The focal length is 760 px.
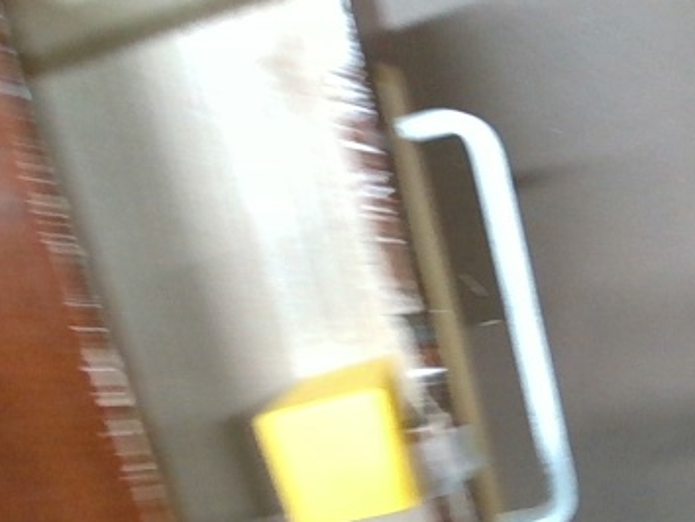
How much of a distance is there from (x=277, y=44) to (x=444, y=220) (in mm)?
165

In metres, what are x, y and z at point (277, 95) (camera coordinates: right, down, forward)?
(-0.027, -0.064, 0.303)

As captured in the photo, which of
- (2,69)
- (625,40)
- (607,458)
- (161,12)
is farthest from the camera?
(607,458)

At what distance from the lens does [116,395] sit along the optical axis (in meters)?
0.262

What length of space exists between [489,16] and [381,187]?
205 mm

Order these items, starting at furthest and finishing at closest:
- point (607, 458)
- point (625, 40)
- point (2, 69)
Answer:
1. point (607, 458)
2. point (625, 40)
3. point (2, 69)

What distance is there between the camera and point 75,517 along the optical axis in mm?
276

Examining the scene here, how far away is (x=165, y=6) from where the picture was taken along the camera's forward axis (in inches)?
11.49

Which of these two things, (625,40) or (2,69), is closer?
(2,69)

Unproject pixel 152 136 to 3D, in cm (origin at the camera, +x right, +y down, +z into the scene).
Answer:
(-7.7, -4.9, 31.1)

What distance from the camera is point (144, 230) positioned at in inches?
12.48

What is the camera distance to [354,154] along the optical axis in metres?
0.246

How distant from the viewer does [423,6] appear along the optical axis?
0.416m

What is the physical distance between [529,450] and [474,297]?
0.098 meters

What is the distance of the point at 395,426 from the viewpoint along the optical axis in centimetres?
27.6

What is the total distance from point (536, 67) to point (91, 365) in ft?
0.895

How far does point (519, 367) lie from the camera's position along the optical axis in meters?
0.434

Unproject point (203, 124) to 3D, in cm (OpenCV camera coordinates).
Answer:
(-5.7, -5.4, 30.8)

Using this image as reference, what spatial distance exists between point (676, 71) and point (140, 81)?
26.1 cm

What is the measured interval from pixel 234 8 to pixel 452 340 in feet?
0.498

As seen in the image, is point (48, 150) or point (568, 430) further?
point (568, 430)

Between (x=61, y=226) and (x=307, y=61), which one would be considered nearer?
(x=61, y=226)

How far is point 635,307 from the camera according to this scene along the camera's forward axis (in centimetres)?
41.0
